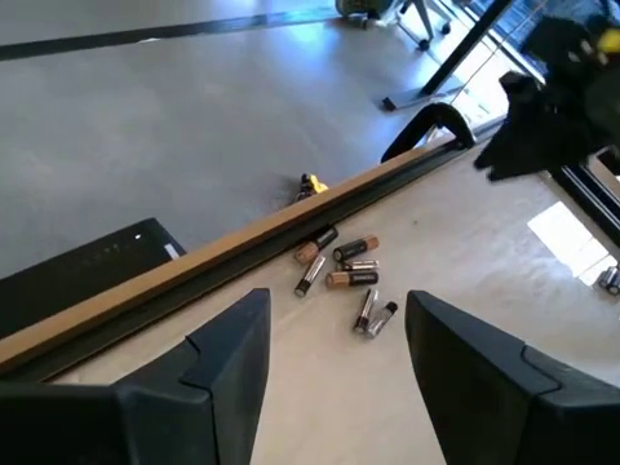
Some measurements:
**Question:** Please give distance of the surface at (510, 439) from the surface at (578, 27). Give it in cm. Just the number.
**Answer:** 38.1

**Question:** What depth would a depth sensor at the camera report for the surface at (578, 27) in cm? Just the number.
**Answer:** 33.8

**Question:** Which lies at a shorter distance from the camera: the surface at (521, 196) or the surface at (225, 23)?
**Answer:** surface at (521, 196)

